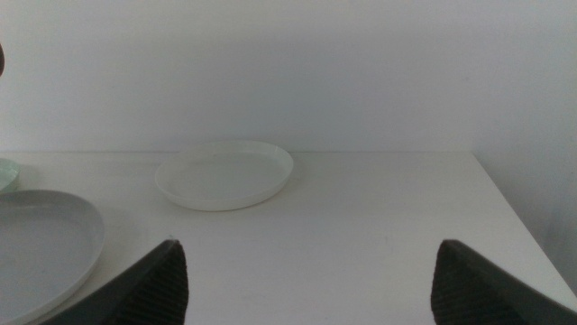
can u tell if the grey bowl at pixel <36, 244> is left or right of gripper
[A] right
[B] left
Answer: [B] left
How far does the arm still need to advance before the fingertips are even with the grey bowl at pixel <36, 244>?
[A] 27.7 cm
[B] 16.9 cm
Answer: [A] 27.7 cm
